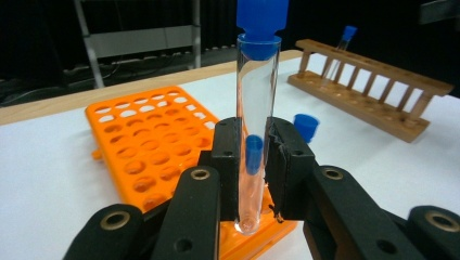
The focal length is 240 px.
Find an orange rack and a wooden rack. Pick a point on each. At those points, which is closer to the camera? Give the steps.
Orange rack: pixel (152, 126), depth ≈ 25.7 cm
Wooden rack: pixel (398, 121), depth ≈ 36.6 cm
Compare the depths: 25.7 < 36.6
Closer: orange rack
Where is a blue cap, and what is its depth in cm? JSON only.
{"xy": [305, 121], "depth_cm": 15.3}
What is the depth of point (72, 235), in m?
0.20
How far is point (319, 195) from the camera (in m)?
0.07
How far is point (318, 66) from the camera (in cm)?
58.1
